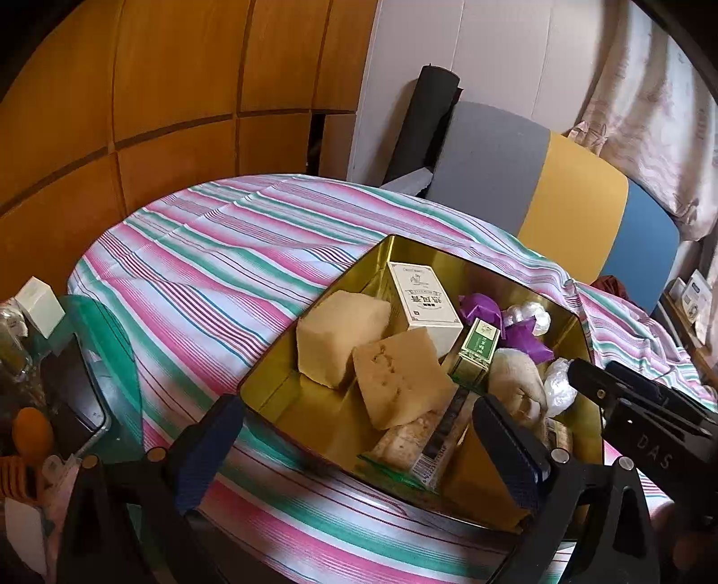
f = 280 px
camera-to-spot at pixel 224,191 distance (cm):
51.5
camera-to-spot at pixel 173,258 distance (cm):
32.0
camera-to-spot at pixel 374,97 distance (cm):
104.4
